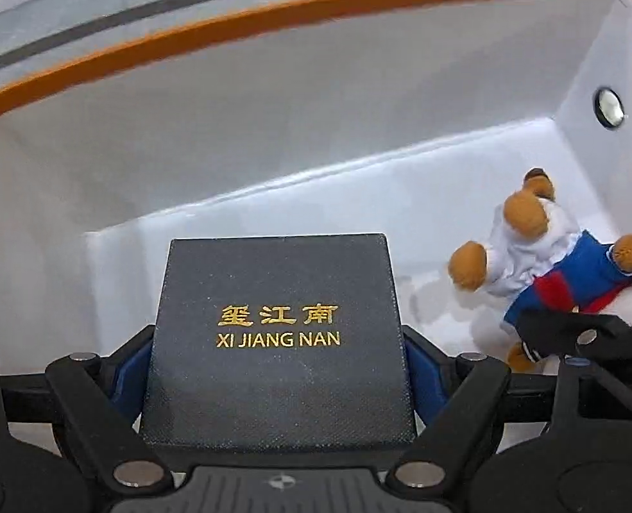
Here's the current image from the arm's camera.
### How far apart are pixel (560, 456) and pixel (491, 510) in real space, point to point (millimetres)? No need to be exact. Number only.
17

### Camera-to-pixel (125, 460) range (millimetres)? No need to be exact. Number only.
64

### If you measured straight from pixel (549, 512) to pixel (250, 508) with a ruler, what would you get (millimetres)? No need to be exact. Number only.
40

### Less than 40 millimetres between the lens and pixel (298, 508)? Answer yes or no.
no

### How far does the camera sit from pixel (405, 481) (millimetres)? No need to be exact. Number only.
63

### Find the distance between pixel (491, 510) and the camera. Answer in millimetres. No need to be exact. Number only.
54

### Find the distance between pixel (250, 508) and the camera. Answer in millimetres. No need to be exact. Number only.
57

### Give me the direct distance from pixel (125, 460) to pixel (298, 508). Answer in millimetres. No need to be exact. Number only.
28

